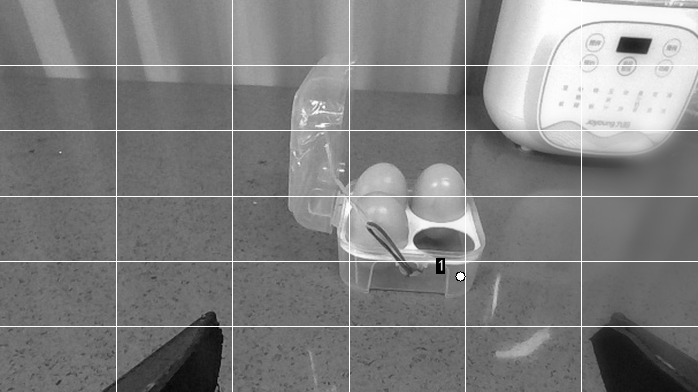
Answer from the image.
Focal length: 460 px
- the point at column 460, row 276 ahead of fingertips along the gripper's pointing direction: 17.0 cm.
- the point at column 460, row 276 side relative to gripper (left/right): Right.
